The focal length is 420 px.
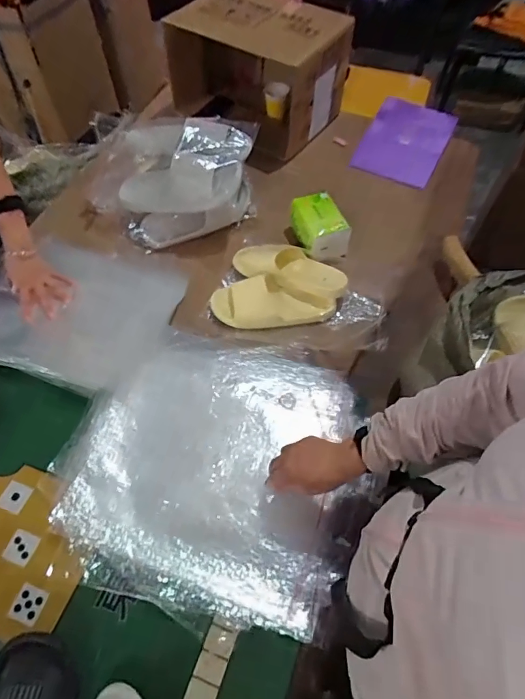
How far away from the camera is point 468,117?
1.85 meters

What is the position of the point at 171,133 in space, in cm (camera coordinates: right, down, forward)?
(-19.2, -45.7, 87.7)

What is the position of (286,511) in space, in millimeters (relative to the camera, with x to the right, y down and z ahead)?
(36, 246, 628)

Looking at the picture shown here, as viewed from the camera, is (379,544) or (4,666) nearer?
(379,544)

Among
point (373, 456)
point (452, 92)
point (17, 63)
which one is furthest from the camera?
point (452, 92)

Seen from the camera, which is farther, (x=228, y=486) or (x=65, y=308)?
(x=65, y=308)

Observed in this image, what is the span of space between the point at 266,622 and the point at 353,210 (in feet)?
3.93

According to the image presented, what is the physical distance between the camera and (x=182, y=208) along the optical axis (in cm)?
85.2

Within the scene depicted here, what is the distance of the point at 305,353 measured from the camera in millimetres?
760

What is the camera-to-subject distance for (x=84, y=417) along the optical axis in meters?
0.71

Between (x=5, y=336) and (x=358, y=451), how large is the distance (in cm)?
65.7

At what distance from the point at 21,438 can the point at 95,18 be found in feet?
5.36

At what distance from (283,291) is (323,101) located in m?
0.59

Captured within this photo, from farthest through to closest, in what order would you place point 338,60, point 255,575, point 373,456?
point 338,60
point 255,575
point 373,456

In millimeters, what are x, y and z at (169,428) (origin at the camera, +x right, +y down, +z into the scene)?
(-154, 130, 688)

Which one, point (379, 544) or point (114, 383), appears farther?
point (114, 383)

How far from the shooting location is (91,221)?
960 millimetres

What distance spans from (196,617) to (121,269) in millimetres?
679

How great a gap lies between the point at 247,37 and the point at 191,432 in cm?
83.9

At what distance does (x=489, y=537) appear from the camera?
0.24 metres

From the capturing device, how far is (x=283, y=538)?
0.61 meters

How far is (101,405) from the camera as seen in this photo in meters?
0.71

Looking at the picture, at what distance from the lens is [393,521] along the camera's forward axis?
1.371 feet
